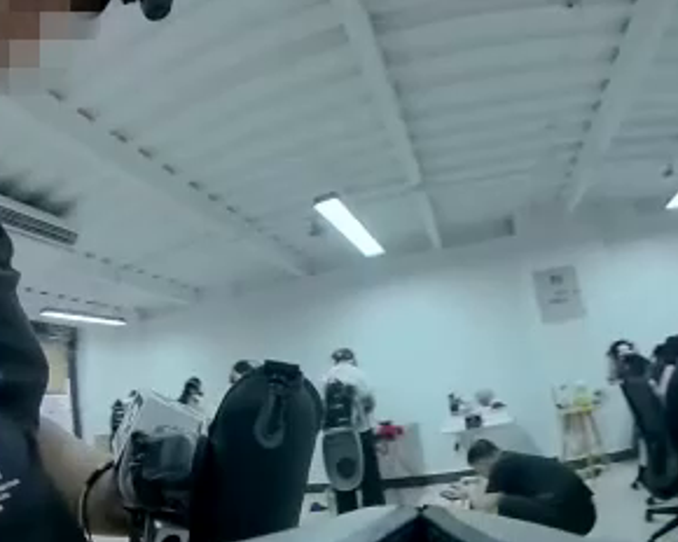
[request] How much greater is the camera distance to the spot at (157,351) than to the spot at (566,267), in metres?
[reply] 2.36
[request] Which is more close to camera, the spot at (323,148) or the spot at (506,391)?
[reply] spot at (323,148)
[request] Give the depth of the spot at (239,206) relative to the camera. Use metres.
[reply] 3.54
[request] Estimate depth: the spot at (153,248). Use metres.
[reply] 4.15
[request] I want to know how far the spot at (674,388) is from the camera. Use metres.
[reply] 1.26
